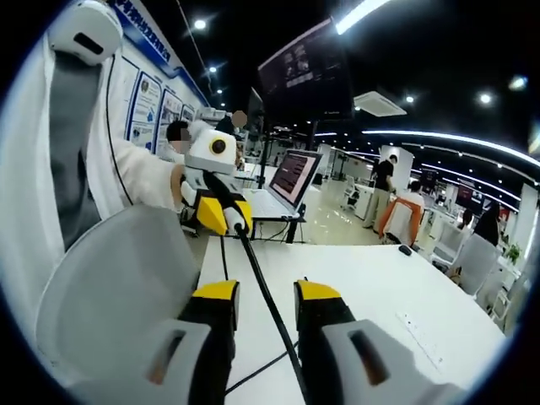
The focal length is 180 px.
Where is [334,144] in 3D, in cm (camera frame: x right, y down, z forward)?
(200.4, -178.6, 500.0)

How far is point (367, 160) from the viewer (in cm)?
497.3

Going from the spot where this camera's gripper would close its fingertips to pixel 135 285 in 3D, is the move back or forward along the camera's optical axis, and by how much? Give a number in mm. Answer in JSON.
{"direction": "forward", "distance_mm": 98}

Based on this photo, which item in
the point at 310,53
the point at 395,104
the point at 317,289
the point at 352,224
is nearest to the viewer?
the point at 317,289

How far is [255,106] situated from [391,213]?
251.1 centimetres

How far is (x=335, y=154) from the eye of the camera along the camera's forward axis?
514.8 centimetres

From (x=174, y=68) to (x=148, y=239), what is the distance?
3061 millimetres

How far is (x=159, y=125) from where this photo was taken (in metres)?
2.120

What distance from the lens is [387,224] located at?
2376mm

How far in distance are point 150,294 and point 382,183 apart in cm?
367.0

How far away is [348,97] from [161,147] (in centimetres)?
281.2

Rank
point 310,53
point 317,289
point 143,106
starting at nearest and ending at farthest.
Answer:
point 317,289, point 310,53, point 143,106

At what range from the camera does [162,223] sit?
14.03 inches

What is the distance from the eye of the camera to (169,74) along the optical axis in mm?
1836

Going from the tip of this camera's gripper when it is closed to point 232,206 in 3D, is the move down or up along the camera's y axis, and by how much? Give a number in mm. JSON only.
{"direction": "up", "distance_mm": 58}

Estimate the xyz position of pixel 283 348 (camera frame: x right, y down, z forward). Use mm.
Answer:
(29, 302, 277)

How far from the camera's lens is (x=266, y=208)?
671 millimetres

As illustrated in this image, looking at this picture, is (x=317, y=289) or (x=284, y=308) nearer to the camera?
(x=317, y=289)

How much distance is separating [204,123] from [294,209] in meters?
0.451

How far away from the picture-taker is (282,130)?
4342mm

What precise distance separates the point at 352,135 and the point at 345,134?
0.768ft

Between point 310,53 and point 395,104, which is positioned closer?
point 310,53

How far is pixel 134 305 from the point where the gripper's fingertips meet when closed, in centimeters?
27.5

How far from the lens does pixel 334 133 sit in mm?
4720

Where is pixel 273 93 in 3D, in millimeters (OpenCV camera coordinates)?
(22, -530, 743)

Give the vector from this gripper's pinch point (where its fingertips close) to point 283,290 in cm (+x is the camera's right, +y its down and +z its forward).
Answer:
(3.7, 18.8, 33.4)

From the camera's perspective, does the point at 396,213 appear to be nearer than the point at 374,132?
Yes
